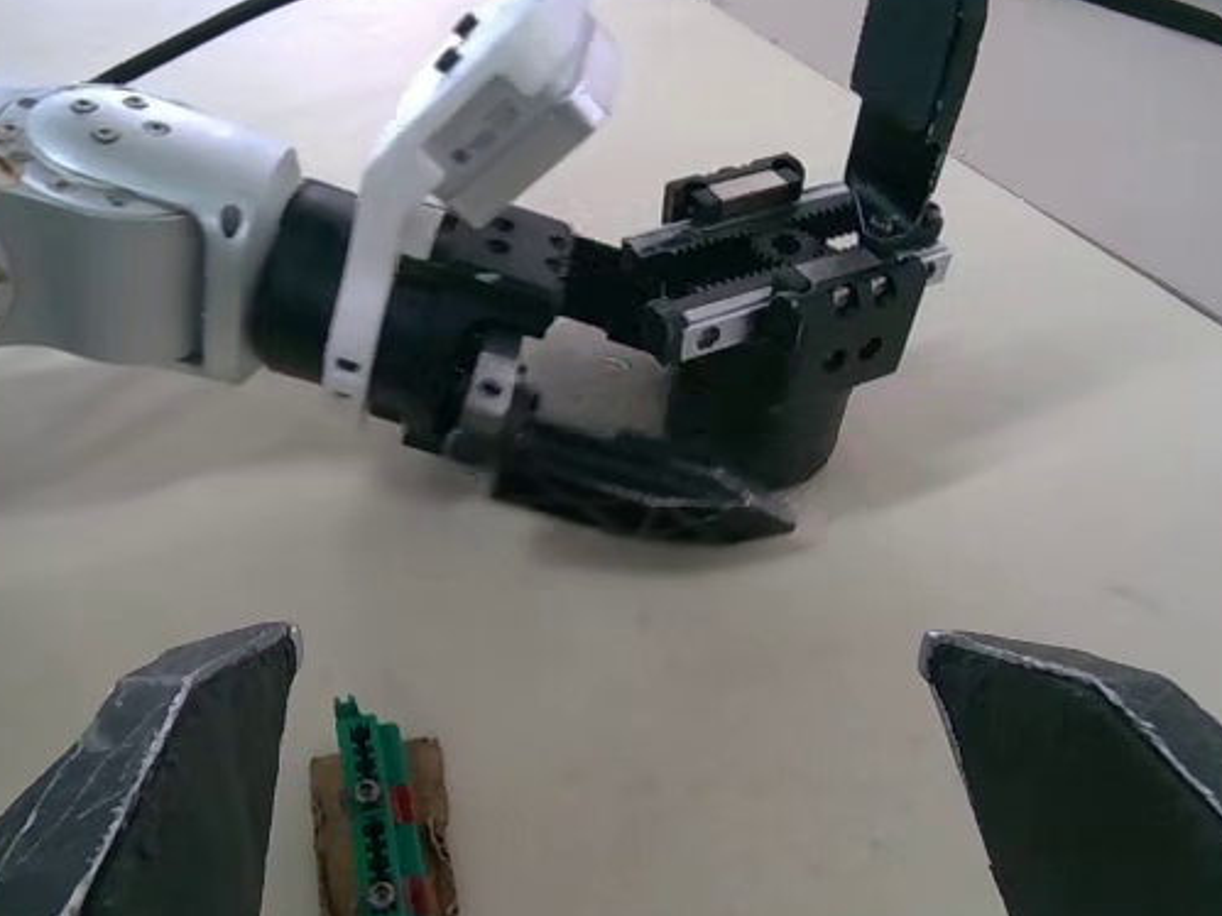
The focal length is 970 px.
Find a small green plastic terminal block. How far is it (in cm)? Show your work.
Pixel: (388, 846)
Edge pixels: (353, 826), (416, 818)
Span in pixels = sqrt((416 - 353)^2 + (826 - 818)^2) = 64 px
Actual span: about 1.2 cm
Depth = focal length * actual span / span in pixels = 970 * 1.2 / 64 = 18.2 cm
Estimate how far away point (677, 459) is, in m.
0.235
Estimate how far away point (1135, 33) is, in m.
0.436
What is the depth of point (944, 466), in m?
0.259
